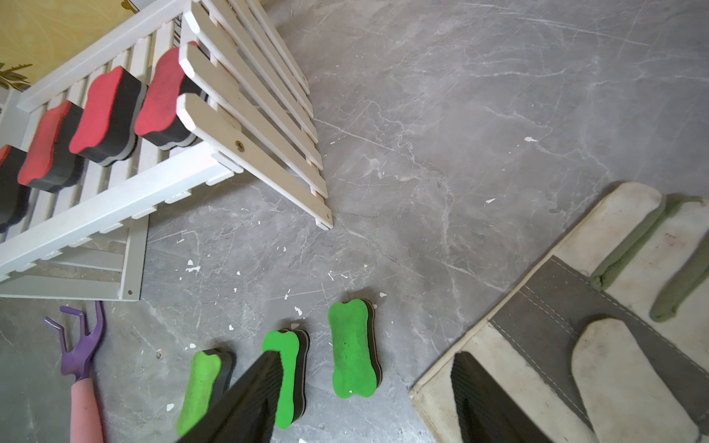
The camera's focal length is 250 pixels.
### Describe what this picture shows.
A black two-fingered gripper is above a grey surface with green-topped, eraser-like blocks, a pale work glove, a small purple garden fork with a pink handle, and a white slatted rack holding similar red-topped blocks.

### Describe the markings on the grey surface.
It is mottled with pale, scratch-like streaks and small white flecks.

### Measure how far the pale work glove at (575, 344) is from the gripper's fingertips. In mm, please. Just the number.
179

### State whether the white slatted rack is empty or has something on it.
It has several things on it.

